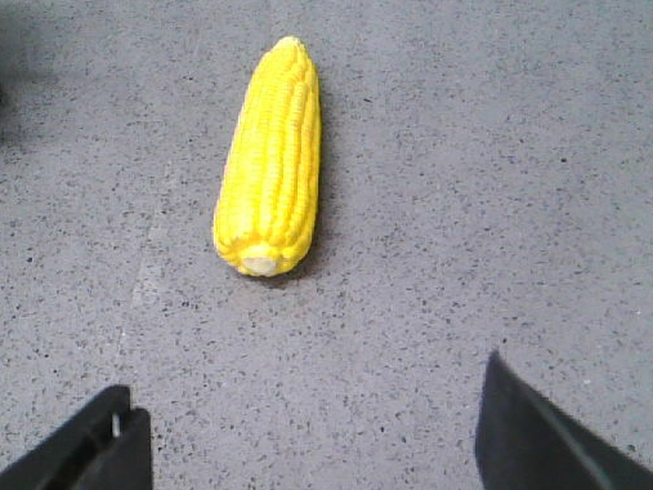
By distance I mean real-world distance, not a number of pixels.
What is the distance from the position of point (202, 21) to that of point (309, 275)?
0.833 ft

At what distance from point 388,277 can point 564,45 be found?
0.238m

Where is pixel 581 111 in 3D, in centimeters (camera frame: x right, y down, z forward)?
(16.0, -8.4, 41.0)

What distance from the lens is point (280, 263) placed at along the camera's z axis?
311 millimetres

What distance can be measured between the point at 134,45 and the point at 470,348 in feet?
1.079

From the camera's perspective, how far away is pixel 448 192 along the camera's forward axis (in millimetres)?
369

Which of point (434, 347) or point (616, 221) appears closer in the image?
point (434, 347)

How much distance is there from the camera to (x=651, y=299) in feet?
1.054

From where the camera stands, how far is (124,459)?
100 millimetres

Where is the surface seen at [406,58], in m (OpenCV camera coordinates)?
(0.056, -0.130, 0.449)

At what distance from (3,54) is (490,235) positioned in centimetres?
36.9

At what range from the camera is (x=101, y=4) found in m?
0.501

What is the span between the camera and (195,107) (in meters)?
0.420

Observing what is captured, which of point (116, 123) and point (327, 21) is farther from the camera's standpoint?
point (327, 21)

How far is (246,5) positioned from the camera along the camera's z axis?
496mm

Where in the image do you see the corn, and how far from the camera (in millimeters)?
(272, 159), 323 millimeters

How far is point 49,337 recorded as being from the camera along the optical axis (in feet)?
1.020

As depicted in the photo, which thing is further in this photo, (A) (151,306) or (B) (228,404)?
(A) (151,306)
